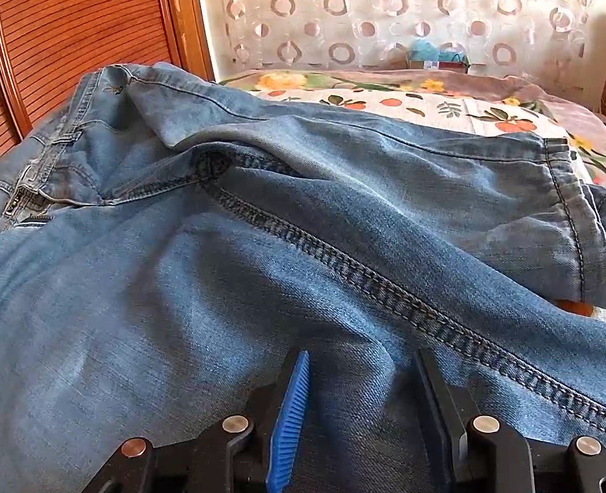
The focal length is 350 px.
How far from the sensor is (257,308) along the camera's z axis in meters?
0.139

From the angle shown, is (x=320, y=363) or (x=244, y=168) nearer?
(x=320, y=363)

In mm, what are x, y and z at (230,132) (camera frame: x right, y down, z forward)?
(-46, -71, 210)

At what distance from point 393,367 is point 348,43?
6.935ft

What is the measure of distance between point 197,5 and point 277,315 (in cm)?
241.9

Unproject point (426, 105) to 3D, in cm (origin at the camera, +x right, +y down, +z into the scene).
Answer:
(11.2, -13.6, 30.3)

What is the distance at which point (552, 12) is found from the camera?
1.224 m

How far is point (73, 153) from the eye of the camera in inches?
12.33

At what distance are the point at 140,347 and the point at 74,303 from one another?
0.195 feet

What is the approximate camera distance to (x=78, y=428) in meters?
0.104

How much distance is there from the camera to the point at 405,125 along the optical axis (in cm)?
23.4

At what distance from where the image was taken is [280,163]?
189mm

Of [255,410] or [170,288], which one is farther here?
[170,288]

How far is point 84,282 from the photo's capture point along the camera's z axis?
0.175 meters

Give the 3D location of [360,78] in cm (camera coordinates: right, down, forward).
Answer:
(19.7, -63.6, 121.7)

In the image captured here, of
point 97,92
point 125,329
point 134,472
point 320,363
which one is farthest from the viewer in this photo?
point 97,92

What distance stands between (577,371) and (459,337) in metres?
0.046

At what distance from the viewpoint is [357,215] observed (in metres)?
0.150

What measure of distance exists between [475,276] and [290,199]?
0.091m

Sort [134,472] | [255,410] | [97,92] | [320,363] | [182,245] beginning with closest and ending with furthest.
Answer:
1. [134,472]
2. [255,410]
3. [320,363]
4. [182,245]
5. [97,92]

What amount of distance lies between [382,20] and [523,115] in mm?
1814

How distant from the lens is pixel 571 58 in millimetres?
1331

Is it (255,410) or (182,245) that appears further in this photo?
(182,245)
